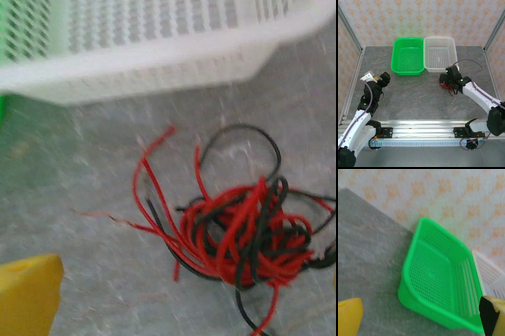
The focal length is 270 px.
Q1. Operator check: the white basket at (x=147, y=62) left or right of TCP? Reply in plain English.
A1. Easy: left.

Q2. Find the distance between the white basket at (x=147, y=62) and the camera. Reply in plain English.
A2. It's roughly 14.3 cm from the lens.

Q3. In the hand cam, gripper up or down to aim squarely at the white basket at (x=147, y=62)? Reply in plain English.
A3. I'd say up.

